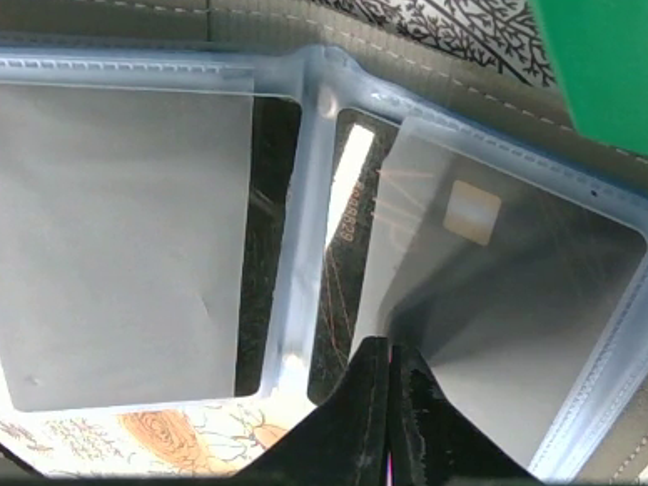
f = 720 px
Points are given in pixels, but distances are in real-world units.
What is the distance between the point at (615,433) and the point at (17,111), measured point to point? My estimate is 11.7 centimeters.
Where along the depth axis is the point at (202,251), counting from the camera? Roughly 13.9 centimeters from the viewpoint.
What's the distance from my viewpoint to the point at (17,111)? 11.7 centimeters or so.
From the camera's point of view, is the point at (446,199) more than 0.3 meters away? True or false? false
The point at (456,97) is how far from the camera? 11.2 centimeters, roughly.
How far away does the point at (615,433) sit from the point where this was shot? About 13.0 centimeters from the camera.
